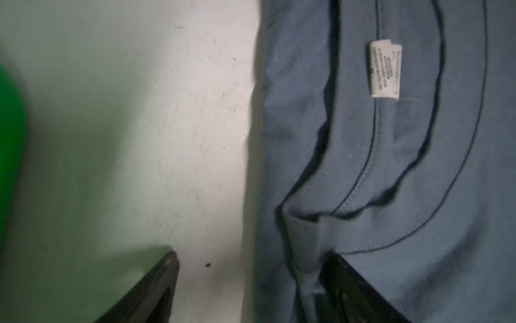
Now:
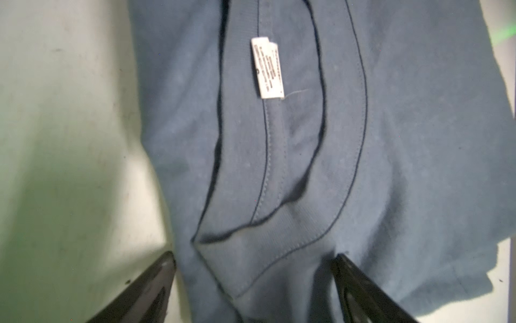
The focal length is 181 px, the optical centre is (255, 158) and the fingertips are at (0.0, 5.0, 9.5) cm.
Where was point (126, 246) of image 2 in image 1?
[211, 232]
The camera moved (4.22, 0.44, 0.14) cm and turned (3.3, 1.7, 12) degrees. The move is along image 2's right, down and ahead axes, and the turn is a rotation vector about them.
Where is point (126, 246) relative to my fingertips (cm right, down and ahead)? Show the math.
In image 1: (211, 232)
Lens distortion: small
With the camera's turn undone = (211, 232) rotated by (-3.3, -1.7, -12) degrees = (222, 253)
Disparity in x = 222 - 126 = 96 px
Pixels from centre = 222 - 255 = -33 px
Depth = (focal length × move right - pixels from centre × move ahead) / disparity = (181 × 4.22 - (-33) × 0.14) / 96 = (763.82 - (-4.62)) / 96 = 768.44 / 96 = 8.0 cm
Right of the camera ≈ -5.8 cm
Down from the camera ≈ 3.6 cm
Offset = (right, down, depth) - fingertips = (-5.8, 3.6, 8.0) - (0.0, 5.0, 9.5) = (-5.8, -1.4, -1.5) cm
If I closed now, would that point be between the fingertips? no
